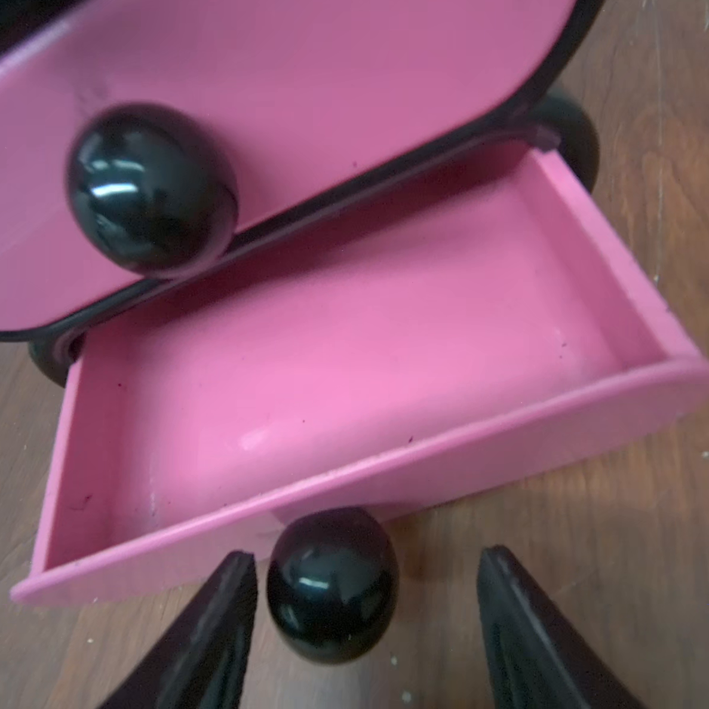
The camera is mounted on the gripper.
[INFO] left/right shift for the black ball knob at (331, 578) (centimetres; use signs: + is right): -0.9
